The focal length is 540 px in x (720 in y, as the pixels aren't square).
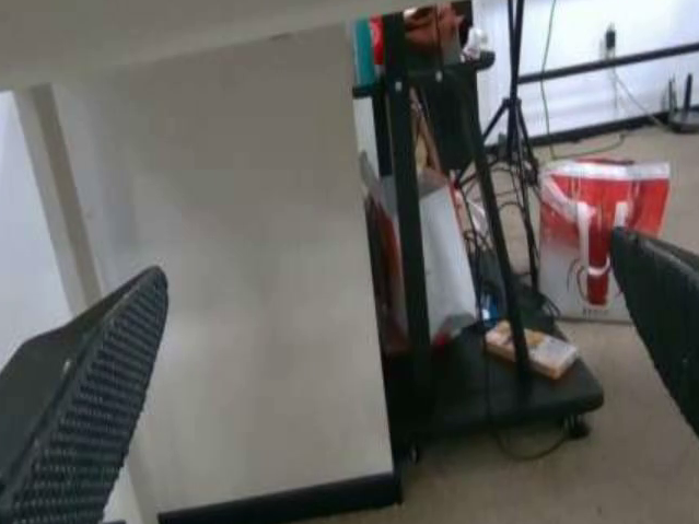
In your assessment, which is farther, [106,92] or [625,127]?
[625,127]

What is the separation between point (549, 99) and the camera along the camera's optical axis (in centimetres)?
296.8

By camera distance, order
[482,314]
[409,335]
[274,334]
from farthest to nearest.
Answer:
[482,314] > [409,335] > [274,334]

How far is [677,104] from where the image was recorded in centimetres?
294.8

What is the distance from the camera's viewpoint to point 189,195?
860 mm

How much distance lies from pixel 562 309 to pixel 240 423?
0.89 meters

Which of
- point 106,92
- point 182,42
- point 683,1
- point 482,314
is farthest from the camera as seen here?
point 683,1

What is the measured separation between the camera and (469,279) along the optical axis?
3.899ft

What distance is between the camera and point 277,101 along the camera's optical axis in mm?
827

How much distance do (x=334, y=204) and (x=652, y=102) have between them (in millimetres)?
2768

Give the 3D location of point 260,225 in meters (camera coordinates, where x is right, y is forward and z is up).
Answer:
(-0.145, 0.879, 0.044)

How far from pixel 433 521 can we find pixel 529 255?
0.76 m

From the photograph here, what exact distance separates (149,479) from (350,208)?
0.54 m

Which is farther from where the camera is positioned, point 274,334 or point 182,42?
point 274,334

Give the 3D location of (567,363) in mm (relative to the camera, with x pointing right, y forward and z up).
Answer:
(449, 1116, -157)

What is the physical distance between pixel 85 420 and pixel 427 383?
3.435ft

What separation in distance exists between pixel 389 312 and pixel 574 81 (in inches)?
87.18

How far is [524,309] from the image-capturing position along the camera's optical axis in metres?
1.36

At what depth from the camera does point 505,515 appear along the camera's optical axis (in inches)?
37.60

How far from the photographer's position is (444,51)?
0.97 metres

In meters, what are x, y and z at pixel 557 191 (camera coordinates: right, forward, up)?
(0.535, 1.375, 0.134)

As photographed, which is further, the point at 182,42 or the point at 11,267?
the point at 11,267

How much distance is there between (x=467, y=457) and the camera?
3.562ft
